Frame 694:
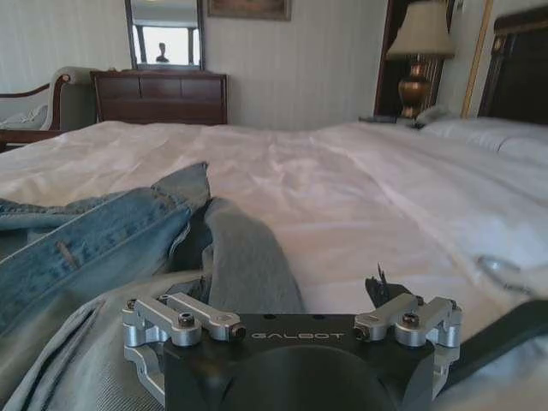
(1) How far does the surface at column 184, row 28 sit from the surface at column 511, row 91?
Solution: 2.76 m
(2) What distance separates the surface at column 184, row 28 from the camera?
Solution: 3.17 m
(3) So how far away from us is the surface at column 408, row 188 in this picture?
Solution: 0.67 m
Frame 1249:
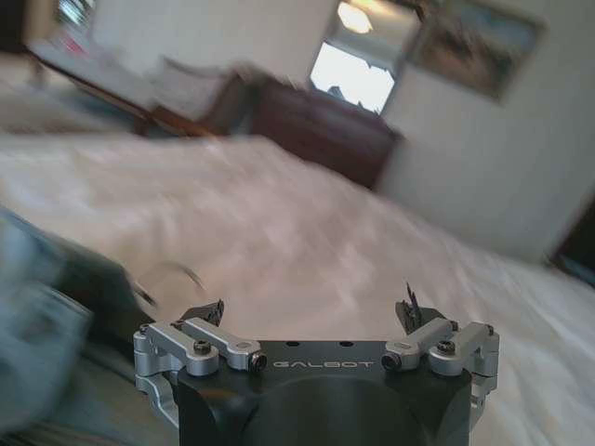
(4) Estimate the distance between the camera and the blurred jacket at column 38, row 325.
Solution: 0.22 m
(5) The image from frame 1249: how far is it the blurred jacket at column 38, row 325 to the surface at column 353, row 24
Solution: 3.33 m
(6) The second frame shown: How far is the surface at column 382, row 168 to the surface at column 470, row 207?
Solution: 0.97 m
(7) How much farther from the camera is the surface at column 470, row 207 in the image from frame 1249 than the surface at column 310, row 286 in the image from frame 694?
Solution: 2.73 m
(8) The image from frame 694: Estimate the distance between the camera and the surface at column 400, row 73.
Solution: 3.32 m
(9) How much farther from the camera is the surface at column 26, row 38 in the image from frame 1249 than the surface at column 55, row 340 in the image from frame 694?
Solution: 3.67 m
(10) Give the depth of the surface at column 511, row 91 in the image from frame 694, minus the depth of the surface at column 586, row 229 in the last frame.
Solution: -1.11 m
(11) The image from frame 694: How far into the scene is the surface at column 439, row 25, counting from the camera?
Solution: 2.06 m
